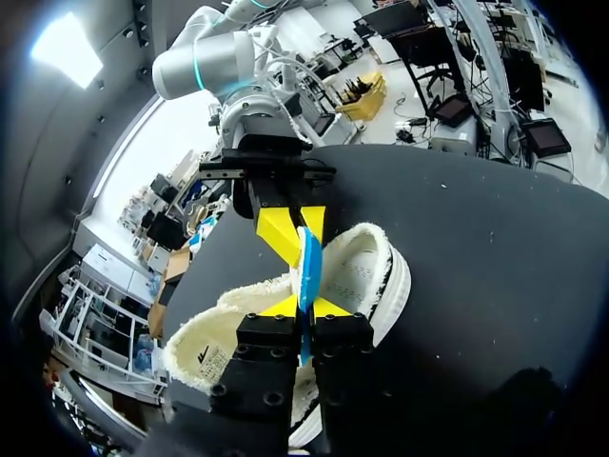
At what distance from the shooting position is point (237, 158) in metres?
0.164

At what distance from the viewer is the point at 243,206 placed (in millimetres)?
225

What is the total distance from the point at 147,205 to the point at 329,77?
14.591 feet

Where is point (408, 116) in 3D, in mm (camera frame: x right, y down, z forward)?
(956, -999, 1516)

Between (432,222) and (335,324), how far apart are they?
0.471 ft

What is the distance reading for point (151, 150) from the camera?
3202mm

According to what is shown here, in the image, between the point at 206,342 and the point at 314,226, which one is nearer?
the point at 206,342

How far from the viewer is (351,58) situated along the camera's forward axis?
170.93 inches

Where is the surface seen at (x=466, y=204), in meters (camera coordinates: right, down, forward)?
(0.152, -0.018, 0.146)

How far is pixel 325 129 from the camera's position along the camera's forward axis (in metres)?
1.595

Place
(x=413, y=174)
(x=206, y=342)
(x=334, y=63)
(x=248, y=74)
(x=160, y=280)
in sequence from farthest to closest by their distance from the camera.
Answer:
(x=334, y=63) → (x=160, y=280) → (x=248, y=74) → (x=413, y=174) → (x=206, y=342)

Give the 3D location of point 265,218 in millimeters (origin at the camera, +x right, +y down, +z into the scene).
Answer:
(-27, -3, 133)

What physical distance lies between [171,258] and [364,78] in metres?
2.895

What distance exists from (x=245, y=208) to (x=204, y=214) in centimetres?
124.7

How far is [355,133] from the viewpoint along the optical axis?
178.5 cm

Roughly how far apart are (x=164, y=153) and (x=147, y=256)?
7.206 ft

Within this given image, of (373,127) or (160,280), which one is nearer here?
(373,127)

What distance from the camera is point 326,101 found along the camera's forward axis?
218.1cm

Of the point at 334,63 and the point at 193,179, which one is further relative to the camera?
the point at 334,63

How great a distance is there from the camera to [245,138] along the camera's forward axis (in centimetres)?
17.2

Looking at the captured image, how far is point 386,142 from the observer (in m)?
1.511

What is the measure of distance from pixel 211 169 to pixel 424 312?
0.708 feet

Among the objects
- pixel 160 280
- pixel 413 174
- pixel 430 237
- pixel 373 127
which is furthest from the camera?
pixel 160 280
